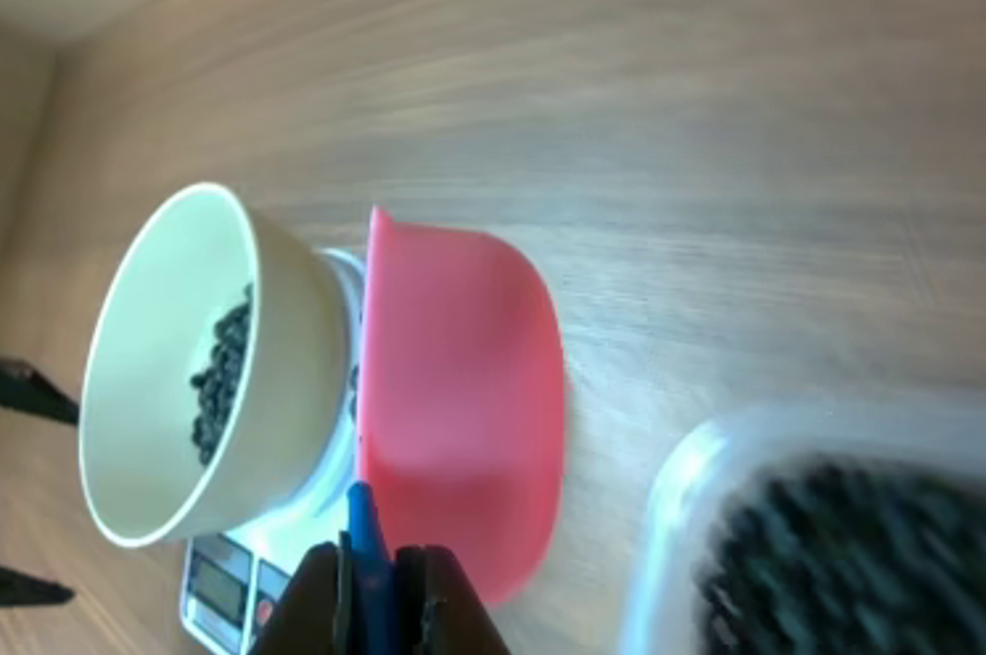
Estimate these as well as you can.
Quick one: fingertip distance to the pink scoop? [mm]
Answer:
38 mm
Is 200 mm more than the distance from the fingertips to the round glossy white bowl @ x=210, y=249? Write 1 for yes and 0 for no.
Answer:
0
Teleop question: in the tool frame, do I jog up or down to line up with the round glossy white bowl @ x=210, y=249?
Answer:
down
